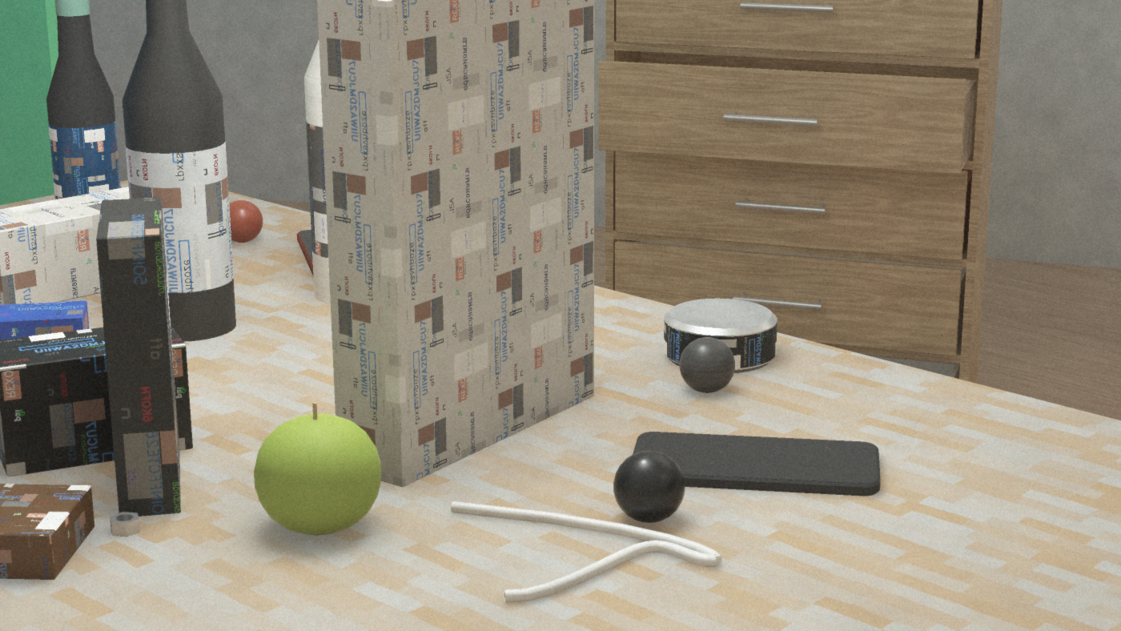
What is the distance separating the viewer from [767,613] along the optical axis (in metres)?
0.971

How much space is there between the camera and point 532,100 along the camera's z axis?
1.178m

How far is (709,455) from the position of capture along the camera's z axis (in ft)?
3.830

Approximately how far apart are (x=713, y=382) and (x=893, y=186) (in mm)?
1627

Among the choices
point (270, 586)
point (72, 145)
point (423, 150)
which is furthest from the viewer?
point (72, 145)

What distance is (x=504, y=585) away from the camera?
1.005 metres

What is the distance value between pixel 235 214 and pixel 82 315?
0.340m

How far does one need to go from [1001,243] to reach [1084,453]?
2.960 metres

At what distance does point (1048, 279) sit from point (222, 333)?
280.6 cm

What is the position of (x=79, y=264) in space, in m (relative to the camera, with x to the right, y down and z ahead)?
(-0.405, -0.043, 1.533)

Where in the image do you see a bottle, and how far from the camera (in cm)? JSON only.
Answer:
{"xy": [80, 110], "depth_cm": 164.8}

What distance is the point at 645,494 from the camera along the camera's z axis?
1.063 meters

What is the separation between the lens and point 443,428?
116.3cm

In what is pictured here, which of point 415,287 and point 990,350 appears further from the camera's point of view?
point 990,350

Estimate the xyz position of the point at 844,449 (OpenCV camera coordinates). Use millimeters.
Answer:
(183, 87, 1176)

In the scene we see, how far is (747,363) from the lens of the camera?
4.402 feet

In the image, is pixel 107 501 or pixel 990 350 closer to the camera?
pixel 107 501

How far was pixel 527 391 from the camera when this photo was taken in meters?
1.230

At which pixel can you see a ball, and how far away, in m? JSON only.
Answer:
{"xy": [707, 364], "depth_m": 1.282}
